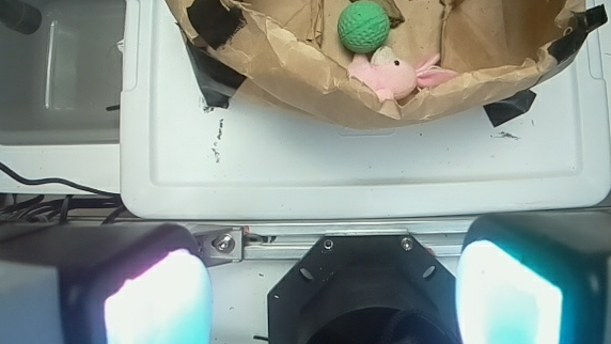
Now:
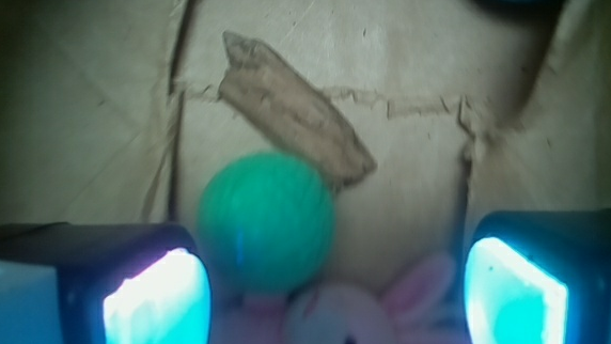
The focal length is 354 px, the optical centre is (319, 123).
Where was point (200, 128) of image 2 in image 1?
[330, 3]
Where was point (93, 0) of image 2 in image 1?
out of view
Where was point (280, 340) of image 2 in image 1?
[370, 63]
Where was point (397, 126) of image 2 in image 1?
[413, 4]
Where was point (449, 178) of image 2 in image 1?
[436, 25]
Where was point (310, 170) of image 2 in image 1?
[380, 6]
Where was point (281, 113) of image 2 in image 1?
out of view
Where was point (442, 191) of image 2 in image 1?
[434, 30]
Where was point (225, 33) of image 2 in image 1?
out of view
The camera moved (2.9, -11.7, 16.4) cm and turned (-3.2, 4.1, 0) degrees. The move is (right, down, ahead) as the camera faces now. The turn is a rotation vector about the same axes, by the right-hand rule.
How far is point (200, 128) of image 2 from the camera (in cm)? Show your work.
Same point in image 1: (330, 3)
Lens distortion: small
Without the rotation = (330, 3) rotated by (3.2, -4.1, 0) degrees = (305, -20)
Disparity in y = -20 − 128 = -148 px
Pixels from centre = -20 − 123 = -143 px
Depth = (focal length × move down − pixels from centre × move ahead) / disparity = (354 × (-11.7) − (-143) × 16.4) / (-148) = (-4141.8 − (-2345.2)) / (-148) = -1796.6 / (-148) = 12.1 cm
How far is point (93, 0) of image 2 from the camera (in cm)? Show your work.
Same point in image 1: out of view, so can't triangulate
Depth by eye ≈ 11.6 cm
